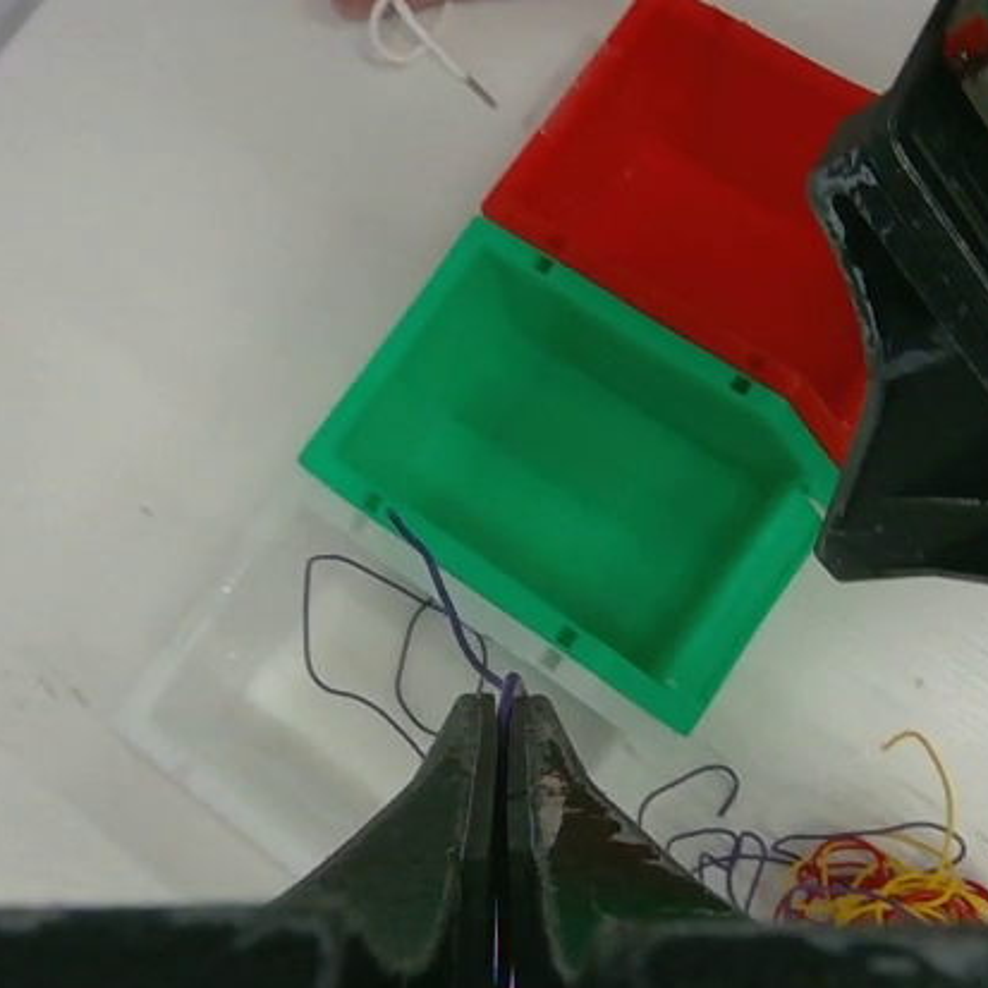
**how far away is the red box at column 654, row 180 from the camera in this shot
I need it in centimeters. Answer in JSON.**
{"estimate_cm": 47.4}

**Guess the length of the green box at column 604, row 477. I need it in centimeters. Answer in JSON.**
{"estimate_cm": 18.1}

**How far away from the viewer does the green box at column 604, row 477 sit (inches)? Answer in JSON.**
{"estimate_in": 17.9}

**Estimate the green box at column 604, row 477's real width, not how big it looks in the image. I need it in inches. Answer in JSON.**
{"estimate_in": 4.7}

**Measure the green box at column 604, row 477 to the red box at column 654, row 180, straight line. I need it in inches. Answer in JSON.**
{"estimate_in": 5.6}

